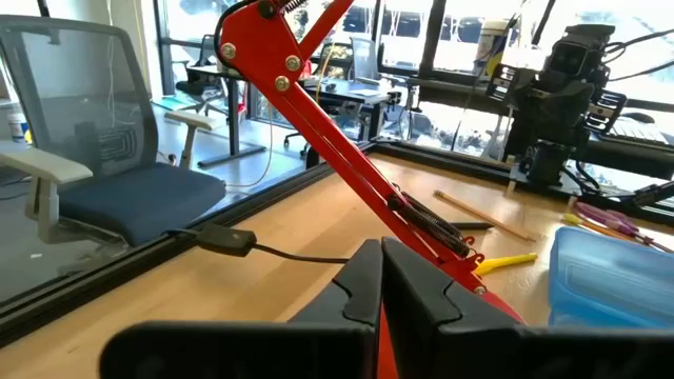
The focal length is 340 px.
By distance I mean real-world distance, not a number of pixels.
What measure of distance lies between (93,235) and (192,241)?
887 millimetres

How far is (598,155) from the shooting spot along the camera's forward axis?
2.829ft

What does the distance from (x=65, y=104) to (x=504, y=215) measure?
51.95 inches

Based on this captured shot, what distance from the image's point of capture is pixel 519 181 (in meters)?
0.671

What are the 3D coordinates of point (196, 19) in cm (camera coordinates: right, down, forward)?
(-146.8, -177.6, 345.5)

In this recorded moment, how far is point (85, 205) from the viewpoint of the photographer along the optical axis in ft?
3.362

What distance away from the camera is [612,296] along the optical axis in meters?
0.365

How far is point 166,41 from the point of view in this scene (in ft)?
11.642

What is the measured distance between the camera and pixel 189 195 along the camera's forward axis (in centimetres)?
118.9

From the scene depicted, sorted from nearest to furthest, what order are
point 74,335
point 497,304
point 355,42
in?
point 74,335 < point 497,304 < point 355,42

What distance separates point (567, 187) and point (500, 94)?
0.816 ft

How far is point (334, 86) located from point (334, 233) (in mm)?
1977

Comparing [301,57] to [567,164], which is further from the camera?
[567,164]

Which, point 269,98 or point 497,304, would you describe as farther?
point 497,304

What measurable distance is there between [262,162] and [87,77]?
1.703 meters

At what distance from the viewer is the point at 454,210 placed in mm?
560

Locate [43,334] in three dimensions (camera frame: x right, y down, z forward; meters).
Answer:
(-0.230, 0.109, 0.262)

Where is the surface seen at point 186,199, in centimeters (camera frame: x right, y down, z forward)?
(-52.0, 2.1, 115.4)

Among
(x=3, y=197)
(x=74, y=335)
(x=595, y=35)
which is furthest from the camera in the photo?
(x=3, y=197)

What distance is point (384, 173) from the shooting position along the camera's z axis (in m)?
0.684

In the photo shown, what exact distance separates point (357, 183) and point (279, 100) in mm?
75

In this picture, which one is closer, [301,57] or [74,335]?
[301,57]

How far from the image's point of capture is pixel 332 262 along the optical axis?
390 mm
